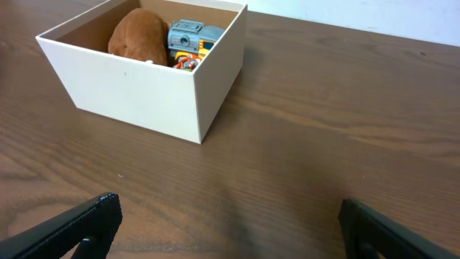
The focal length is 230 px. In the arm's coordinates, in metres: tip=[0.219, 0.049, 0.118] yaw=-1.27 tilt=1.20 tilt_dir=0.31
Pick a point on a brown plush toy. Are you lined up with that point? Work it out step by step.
Brown plush toy: at (138, 43)
Spot straight below the gripper: below the image
Gap right in the image ~ -0.122 m
Gap up in the image ~ 0.255 m
Image right, in the arm's axes = (cos(yaw), sin(yaw)) = (cos(-1.27), sin(-1.27)) = (0.296, -0.955)
Image up, in the arm's axes = (-sin(yaw), cos(yaw)) = (0.955, 0.296)
Move = gap right * image right + gap up * image up = -0.122 * (0.296, -0.955) + 0.255 * (0.955, 0.296) = (0.207, 0.192) m
New position = tip + move = (0.219, 0.049) + (0.207, 0.192) = (0.426, 0.241) m
Length of the move = sqrt(0.207**2 + 0.192**2) = 0.282 m
Lined up (within 0.02 m)? 0.282 >= 0.02, so no
